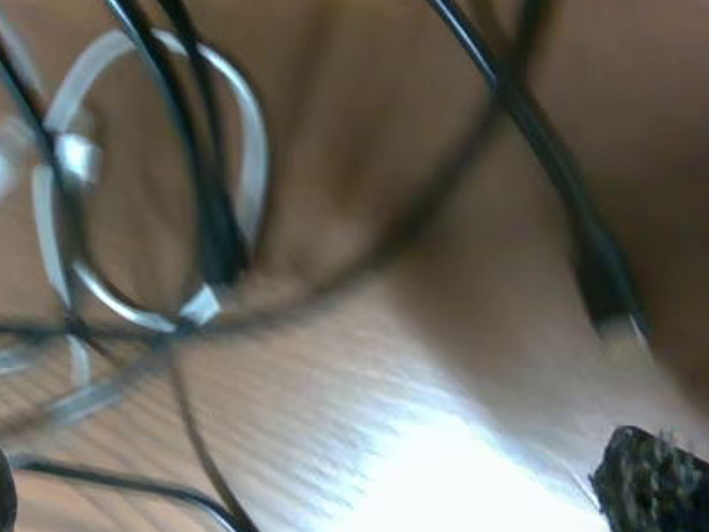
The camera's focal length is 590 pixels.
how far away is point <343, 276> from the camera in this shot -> Depth: 162 mm.
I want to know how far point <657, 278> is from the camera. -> 128 mm.
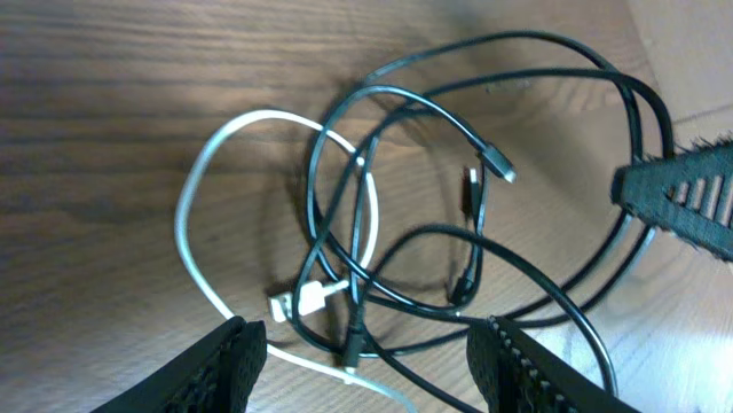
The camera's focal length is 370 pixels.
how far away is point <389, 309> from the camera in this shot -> Depth: 222 mm.
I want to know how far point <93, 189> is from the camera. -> 150 mm.
